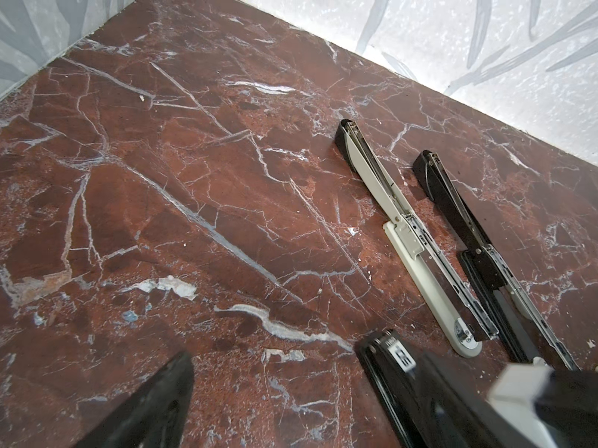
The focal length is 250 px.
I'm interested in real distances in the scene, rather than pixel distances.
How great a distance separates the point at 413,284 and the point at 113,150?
1.119 feet

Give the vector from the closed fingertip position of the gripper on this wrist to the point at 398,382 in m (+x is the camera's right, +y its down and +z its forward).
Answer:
(0.078, 0.068, 0.105)

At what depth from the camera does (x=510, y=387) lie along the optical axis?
0.399ft

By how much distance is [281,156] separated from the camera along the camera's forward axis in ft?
1.02

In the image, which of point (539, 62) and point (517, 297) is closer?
point (517, 297)

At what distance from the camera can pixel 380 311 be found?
0.25 metres

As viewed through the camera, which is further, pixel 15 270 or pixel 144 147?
pixel 144 147

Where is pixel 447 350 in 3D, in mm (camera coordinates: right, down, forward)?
(152, 121, 255)

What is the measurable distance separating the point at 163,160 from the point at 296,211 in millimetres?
147

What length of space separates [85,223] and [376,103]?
1.363 feet

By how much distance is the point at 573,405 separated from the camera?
4.04 inches

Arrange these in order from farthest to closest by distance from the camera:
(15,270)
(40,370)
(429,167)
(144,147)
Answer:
1. (429,167)
2. (144,147)
3. (15,270)
4. (40,370)

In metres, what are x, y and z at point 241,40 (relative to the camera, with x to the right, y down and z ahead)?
(-0.090, -0.270, 0.396)

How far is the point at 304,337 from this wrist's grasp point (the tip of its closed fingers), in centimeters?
13.6

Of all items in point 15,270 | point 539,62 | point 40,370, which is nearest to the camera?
point 40,370

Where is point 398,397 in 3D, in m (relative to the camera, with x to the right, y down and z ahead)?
(0.082, 0.132, 0.204)

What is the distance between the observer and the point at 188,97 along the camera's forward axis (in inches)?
12.31

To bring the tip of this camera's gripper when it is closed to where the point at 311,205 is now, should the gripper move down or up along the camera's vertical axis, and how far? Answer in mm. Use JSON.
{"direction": "up", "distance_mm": 70}

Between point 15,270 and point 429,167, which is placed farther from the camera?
point 429,167

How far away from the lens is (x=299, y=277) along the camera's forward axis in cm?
24.6

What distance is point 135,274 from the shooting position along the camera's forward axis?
0.21m

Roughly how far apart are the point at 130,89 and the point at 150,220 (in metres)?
0.17

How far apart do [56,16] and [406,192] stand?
1.675 feet

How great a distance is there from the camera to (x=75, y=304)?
191 mm

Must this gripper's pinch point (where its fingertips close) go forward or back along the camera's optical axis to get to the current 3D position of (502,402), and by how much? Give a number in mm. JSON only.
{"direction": "forward", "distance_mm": 23}

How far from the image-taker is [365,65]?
18.23 inches

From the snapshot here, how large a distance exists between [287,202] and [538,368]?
0.23 meters
